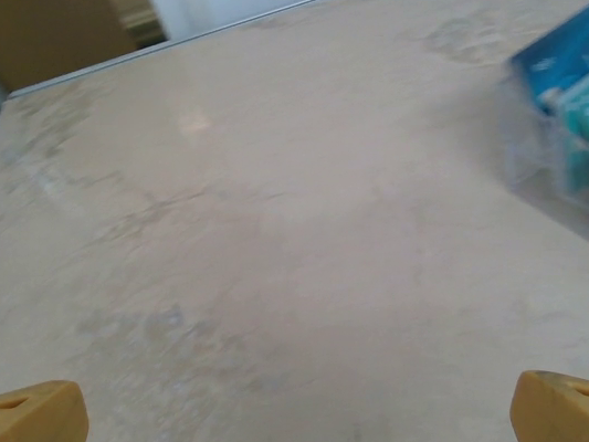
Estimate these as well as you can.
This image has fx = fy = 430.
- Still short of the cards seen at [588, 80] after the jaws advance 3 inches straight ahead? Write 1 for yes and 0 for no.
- 1
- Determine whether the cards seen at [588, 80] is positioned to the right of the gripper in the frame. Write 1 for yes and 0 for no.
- 1
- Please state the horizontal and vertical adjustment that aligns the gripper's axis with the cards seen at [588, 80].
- 5.7 inches right; 1.9 inches up
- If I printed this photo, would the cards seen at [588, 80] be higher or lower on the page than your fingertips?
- higher
